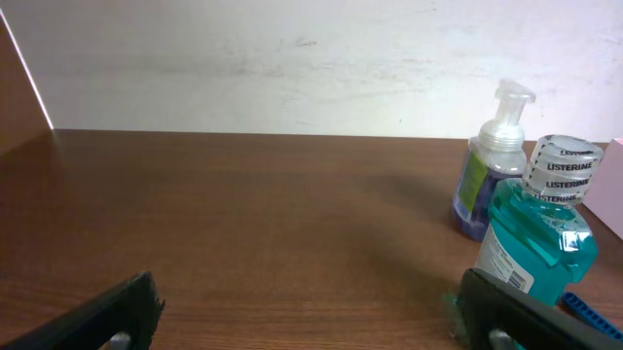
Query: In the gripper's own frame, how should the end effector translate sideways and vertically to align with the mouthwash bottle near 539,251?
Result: Right by 14.6 centimeters; down by 6.0 centimeters
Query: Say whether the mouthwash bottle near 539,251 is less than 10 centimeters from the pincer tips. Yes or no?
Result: No
